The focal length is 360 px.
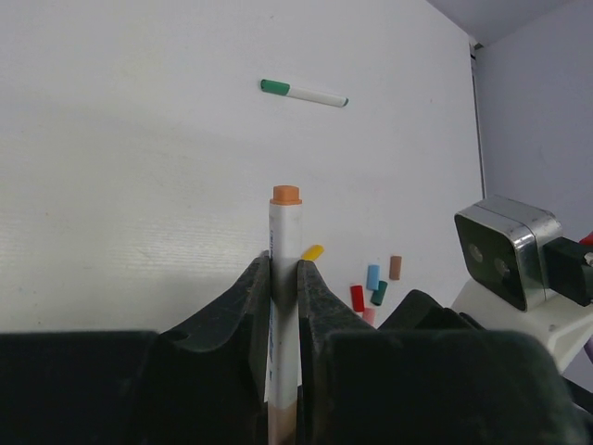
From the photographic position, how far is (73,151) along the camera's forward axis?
10.57 inches

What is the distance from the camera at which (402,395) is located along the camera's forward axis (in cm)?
3.1

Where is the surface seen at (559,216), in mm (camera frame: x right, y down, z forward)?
(438, -19, 605)

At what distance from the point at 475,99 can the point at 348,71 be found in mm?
389

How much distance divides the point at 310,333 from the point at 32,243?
0.825 feet

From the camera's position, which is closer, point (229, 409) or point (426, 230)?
point (229, 409)

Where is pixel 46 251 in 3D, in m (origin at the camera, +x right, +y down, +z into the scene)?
(-0.176, 0.017, 0.250)

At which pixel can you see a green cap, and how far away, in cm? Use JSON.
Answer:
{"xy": [275, 87], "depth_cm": 38.6}

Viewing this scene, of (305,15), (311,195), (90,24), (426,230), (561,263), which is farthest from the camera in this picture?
(426,230)

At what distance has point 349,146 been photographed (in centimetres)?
45.3

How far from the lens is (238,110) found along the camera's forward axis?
36.2cm

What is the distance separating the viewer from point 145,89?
1.011ft

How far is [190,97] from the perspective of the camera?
1.089 ft

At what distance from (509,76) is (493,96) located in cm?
4.3

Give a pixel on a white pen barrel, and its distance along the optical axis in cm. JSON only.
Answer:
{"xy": [285, 232], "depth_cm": 14.4}

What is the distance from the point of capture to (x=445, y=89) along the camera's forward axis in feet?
2.030

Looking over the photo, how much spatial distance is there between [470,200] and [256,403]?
0.614 meters

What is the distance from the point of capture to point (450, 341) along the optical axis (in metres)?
0.034
